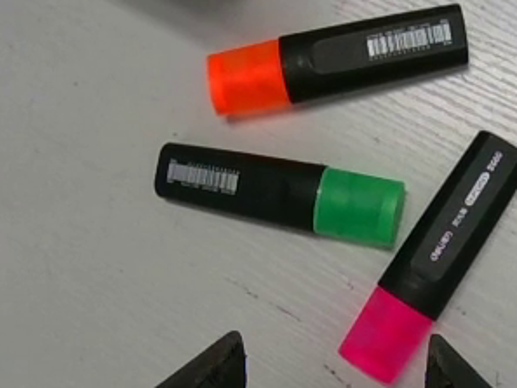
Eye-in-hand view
Measure the width of the pink-capped highlighter @ (x=429, y=267) from the image. (in metres) Leave out the unit. 0.025
Estimate the true distance between the pink-capped highlighter @ (x=429, y=267) and the orange-capped highlighter @ (x=305, y=66). (in metres) Leave out the unit. 0.092
What's the distance from my viewpoint to the orange-capped highlighter @ (x=305, y=66) (metres)? Leave out the unit. 0.268
